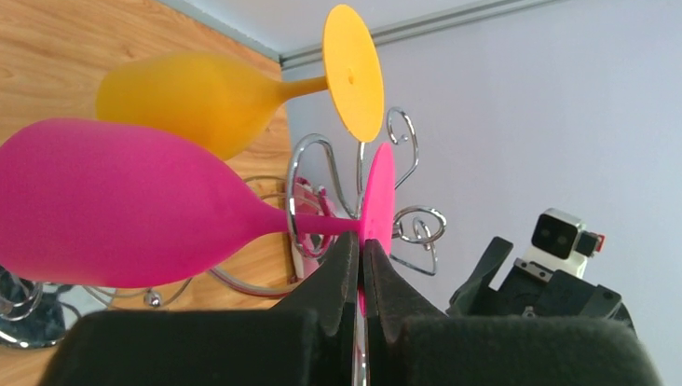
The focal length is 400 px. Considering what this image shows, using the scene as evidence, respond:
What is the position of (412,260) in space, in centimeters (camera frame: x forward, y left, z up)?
(86.1, -15.4, -14.5)

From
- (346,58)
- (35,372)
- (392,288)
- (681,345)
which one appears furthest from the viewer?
(681,345)

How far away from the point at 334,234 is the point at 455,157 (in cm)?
71.3

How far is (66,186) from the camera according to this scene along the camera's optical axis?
0.516 ft

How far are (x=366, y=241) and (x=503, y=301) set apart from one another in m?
0.318

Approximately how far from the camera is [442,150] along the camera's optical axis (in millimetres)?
826

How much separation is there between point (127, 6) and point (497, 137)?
65.1 centimetres

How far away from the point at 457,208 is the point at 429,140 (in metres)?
0.153

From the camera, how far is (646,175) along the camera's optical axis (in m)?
0.692

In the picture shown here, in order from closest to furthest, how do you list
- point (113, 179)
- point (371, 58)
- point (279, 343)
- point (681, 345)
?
point (279, 343) → point (113, 179) → point (371, 58) → point (681, 345)

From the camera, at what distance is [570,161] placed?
73.8 centimetres

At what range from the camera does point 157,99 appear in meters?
0.235

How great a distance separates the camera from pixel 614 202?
71.3 centimetres

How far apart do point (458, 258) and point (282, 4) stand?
590 mm

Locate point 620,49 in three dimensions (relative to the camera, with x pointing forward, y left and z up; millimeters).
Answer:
(698, -507, 260)

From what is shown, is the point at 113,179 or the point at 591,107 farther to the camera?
the point at 591,107

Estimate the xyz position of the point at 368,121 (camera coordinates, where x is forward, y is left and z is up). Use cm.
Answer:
(23.4, -1.6, 4.2)

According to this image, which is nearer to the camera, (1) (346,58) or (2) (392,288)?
(2) (392,288)

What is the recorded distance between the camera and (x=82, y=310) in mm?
392

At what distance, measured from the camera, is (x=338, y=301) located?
8.3 cm

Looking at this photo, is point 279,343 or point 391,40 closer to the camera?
point 279,343

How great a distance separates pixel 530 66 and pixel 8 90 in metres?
0.782

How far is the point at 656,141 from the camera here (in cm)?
68.4
